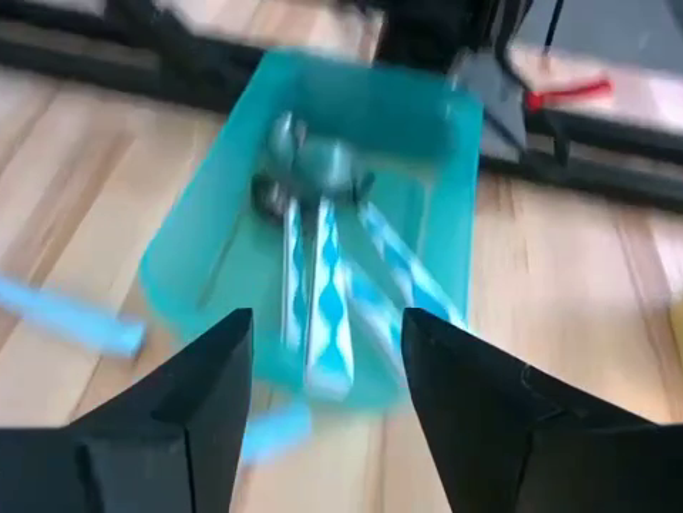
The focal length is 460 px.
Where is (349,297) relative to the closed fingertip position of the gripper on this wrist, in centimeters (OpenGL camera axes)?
(0.3, 0.2, -7.1)

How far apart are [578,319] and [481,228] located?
0.075m

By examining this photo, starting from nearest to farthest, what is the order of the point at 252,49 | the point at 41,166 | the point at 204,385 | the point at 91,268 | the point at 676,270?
the point at 204,385, the point at 91,268, the point at 41,166, the point at 676,270, the point at 252,49

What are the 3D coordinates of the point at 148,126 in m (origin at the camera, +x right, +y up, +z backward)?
(-0.133, 0.090, -0.307)

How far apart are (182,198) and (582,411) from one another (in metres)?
0.163

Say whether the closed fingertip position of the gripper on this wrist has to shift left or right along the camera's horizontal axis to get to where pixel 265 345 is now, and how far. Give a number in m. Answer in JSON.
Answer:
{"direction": "left", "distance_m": 0.030}

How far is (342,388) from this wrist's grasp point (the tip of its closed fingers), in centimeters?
4.2

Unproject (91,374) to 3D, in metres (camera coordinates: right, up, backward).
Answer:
(-0.117, -0.055, -0.205)

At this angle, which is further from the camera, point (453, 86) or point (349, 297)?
point (453, 86)

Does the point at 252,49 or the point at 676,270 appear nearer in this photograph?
the point at 676,270

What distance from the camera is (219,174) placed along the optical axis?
0.737ft

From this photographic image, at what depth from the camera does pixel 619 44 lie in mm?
2275

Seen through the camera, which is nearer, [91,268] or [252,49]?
[91,268]

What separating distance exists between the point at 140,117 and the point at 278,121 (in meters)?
0.104

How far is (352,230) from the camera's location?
0.237 meters

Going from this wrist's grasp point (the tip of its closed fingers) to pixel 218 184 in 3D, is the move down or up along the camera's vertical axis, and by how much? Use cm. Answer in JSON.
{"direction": "up", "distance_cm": 5.3}

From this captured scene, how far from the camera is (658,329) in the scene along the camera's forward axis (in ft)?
0.923

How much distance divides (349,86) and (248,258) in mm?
124

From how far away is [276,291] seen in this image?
0.246 m

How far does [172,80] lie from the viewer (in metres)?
0.309

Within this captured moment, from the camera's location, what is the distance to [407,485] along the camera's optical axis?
0.205 metres

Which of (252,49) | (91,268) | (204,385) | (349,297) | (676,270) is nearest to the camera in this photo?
(204,385)

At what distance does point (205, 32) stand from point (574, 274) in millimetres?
336

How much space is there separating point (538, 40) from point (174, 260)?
7.841 ft

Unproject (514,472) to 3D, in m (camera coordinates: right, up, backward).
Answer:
(0.025, -0.031, -0.069)

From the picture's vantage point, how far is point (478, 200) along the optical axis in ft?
1.044

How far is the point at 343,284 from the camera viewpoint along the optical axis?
0.182 m
